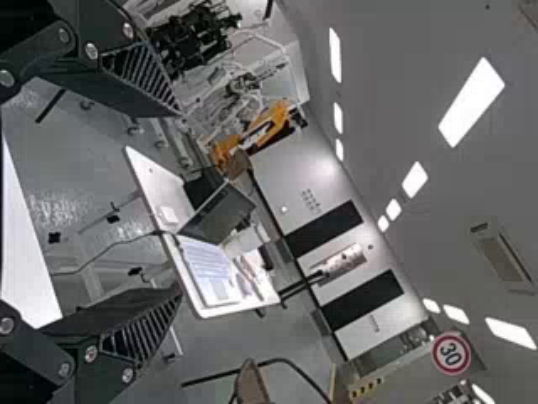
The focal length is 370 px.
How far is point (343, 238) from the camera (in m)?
8.883
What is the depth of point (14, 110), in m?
1.966
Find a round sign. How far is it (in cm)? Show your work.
Pixel: (453, 349)
Edge pixels: (451, 334), (451, 374)
Size in pixels = 374 - 334 = 40 px
Actual size ~ 46.4 cm
Depth = focal length * actual size / size in pixels = 370 * 46.4 / 40 = 429.2 cm
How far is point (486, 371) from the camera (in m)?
7.075
